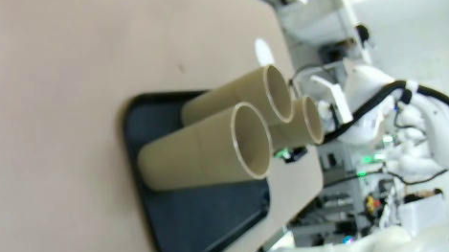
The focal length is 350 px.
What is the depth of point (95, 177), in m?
0.393
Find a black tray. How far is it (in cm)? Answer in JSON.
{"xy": [195, 221], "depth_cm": 52.2}
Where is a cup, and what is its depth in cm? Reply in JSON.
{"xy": [225, 148], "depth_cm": 35.3}
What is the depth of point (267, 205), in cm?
69.5
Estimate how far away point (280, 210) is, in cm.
75.7
